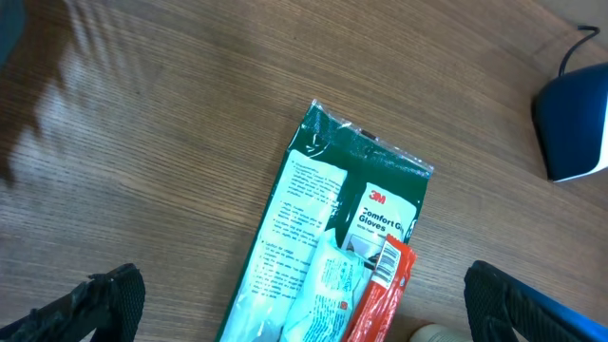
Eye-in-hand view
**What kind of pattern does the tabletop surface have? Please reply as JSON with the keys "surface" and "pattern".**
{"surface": "tabletop", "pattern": "wood grain"}

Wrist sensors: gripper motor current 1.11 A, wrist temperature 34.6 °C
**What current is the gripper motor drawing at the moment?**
The gripper motor is drawing 1.11 A.

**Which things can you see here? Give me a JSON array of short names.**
["dark green 3M package", "red packet with a barcode", "light teal and white packet", "dark blue object with a black cord", "pale rounded object at the bottom edge", "black gripper fingers", "brown wooden surface"]

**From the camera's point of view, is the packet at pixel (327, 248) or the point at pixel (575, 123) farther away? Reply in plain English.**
The point at pixel (575, 123) is the more distant one.

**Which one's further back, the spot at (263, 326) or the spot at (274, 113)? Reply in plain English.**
The spot at (274, 113) is the farther one.

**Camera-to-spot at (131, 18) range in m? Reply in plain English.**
Depth: 0.236 metres.

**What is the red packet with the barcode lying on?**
The red packet is lying partly on top of the dark green 3M package.

